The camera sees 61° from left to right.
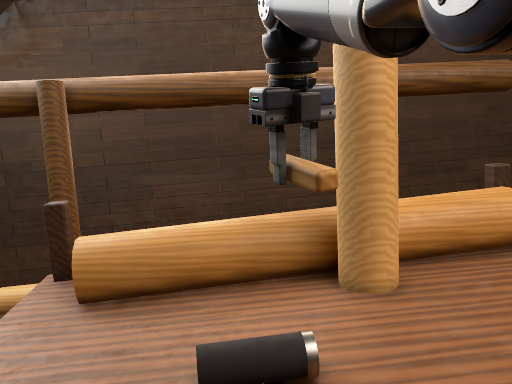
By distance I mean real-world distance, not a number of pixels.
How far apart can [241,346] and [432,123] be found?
280.6cm

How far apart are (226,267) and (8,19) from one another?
242.5 centimetres

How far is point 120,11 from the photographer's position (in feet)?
8.937

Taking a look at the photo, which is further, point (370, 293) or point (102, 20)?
point (102, 20)

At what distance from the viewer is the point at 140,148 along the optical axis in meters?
2.846

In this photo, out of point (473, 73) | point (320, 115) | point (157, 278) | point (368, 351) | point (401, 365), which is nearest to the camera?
point (320, 115)

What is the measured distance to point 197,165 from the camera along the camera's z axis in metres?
2.908

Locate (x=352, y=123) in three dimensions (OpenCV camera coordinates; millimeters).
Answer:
(222, -158, 1002)

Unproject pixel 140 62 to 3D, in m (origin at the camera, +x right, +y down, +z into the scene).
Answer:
(-0.738, -0.827, 2.778)

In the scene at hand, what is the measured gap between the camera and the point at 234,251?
1.141 m

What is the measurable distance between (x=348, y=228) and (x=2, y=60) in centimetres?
257.2

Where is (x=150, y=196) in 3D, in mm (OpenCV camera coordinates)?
(-702, 30, 2894)

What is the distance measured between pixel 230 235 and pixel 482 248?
756mm

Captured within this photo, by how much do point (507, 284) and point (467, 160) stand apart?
7.711 ft

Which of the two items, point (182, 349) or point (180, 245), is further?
point (180, 245)

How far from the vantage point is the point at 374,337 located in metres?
0.831

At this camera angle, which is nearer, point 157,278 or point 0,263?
point 157,278

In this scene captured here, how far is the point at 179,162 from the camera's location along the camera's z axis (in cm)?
289.0

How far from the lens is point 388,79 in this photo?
983 mm

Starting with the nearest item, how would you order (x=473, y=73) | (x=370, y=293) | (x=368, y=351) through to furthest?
1. (x=368, y=351)
2. (x=370, y=293)
3. (x=473, y=73)

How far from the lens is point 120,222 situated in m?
2.890

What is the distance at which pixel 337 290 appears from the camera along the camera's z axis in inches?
42.57

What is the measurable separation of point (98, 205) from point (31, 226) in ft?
1.456
